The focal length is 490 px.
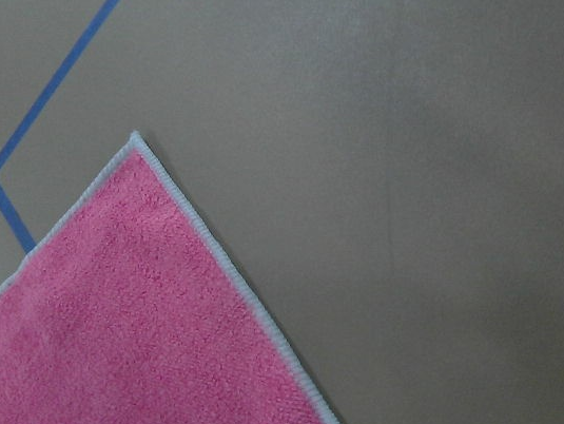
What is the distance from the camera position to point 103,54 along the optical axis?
0.306 meters

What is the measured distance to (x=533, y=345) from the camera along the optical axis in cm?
17.7

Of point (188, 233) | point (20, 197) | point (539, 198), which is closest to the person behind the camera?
point (539, 198)

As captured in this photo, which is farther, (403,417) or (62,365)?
(62,365)

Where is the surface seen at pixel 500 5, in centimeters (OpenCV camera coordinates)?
(9.2, -8.7, 20.3)

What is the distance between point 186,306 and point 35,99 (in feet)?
0.628

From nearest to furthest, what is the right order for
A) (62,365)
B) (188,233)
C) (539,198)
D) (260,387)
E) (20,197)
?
(539,198)
(260,387)
(188,233)
(62,365)
(20,197)

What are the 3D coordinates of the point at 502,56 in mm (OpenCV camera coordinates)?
(91, -64, 199)

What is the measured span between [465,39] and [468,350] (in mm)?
129

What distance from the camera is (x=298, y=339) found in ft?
0.713

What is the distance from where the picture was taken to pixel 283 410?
0.686 ft

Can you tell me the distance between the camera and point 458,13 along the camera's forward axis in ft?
0.690

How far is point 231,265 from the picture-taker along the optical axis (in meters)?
0.236

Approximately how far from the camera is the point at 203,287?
0.240 metres

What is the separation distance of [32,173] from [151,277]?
0.128 m

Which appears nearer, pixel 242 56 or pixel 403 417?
pixel 403 417

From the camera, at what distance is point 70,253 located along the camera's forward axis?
0.285 metres

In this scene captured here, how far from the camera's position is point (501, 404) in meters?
0.179

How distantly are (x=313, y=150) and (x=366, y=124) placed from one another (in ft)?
0.089

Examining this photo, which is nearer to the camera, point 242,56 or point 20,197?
point 242,56

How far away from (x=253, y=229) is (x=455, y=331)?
0.102 meters

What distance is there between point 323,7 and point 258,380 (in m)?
0.181

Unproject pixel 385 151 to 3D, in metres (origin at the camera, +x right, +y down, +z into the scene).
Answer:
(0.046, -0.027, 0.214)
